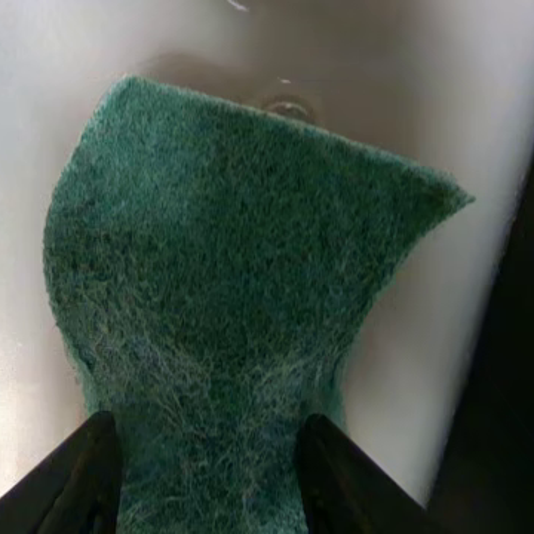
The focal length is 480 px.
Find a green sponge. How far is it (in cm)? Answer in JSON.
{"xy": [238, 223], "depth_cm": 8.0}
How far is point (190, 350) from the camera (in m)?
0.083
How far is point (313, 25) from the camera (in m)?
0.107
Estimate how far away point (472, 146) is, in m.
0.108
